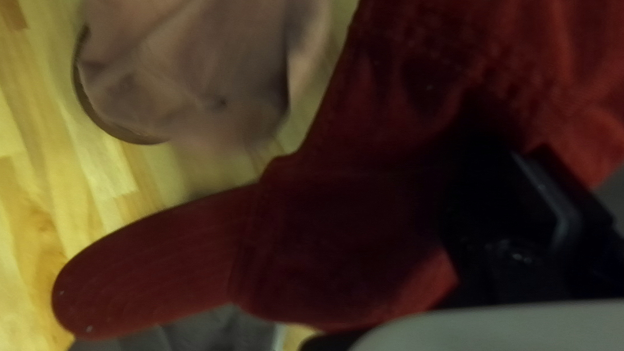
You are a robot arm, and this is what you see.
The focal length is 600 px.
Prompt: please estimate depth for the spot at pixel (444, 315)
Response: 0.079 m

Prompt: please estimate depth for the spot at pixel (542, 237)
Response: 0.119 m

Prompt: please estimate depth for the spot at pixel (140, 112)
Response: 0.564 m

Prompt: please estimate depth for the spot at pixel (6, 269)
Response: 0.519 m

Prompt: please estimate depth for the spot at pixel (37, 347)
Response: 0.516 m

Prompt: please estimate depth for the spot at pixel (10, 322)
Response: 0.508 m

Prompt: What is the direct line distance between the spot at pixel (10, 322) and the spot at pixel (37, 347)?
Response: 0.033 m

